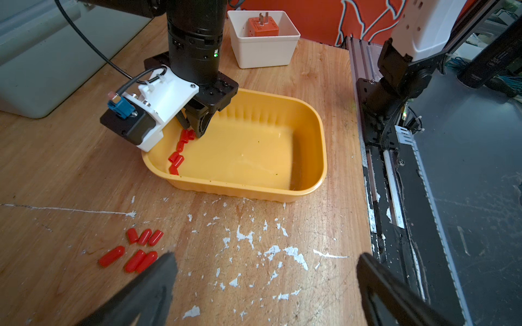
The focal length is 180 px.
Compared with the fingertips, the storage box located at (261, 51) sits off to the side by 0.004 m left.
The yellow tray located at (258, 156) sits 0.231 m from the gripper's fingertips.
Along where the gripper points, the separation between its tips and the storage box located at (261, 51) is 0.411 m.
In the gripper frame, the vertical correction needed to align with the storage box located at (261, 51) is 0.102 m up.
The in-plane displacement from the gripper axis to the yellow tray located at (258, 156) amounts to 0.009 m left and 0.055 m down.
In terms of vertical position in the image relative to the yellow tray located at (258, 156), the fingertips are further down.
